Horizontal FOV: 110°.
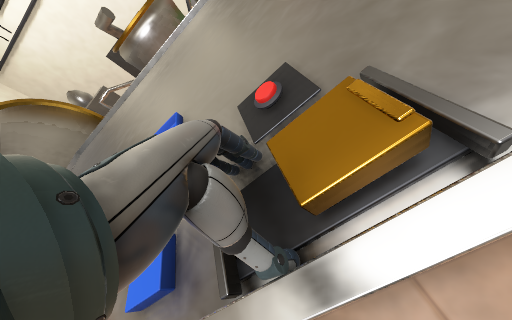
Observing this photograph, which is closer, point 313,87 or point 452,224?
point 452,224

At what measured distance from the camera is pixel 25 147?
1.496 metres

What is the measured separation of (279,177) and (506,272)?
3.112 ft

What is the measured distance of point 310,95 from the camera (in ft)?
0.678

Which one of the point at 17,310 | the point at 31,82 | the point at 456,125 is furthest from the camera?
the point at 31,82

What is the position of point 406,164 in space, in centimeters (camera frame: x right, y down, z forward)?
(9.9, 0.3, 12.0)

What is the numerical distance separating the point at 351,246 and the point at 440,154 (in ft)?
0.264

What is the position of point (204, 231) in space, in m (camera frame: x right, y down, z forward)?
(-0.025, 0.035, 0.089)

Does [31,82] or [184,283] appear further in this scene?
[31,82]

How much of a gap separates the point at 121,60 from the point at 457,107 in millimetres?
5944

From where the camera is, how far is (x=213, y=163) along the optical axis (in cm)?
17.6

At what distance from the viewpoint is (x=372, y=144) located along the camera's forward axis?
0.100 meters

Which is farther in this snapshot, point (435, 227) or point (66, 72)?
point (66, 72)

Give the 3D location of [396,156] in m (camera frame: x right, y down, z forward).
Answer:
(0.078, -0.002, 0.101)

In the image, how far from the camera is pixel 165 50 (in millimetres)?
1156

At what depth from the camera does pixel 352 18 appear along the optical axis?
228 mm

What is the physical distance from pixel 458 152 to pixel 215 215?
0.472ft

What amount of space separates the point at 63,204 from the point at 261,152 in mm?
174

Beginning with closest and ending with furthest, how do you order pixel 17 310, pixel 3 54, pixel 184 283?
pixel 17 310 < pixel 184 283 < pixel 3 54

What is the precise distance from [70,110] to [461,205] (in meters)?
2.916

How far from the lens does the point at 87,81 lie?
25.219 feet

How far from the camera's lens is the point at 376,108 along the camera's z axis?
0.353 ft

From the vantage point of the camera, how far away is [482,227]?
0.248ft
